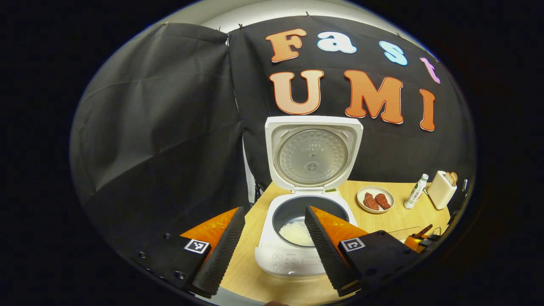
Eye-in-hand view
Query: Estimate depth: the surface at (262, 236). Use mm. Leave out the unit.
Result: 267
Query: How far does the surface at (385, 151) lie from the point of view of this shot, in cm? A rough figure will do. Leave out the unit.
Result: 60
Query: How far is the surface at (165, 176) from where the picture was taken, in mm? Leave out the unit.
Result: 468
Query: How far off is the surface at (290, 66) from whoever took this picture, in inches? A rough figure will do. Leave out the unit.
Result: 27
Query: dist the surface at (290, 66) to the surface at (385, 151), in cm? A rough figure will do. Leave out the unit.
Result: 82
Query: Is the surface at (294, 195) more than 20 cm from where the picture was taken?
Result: yes
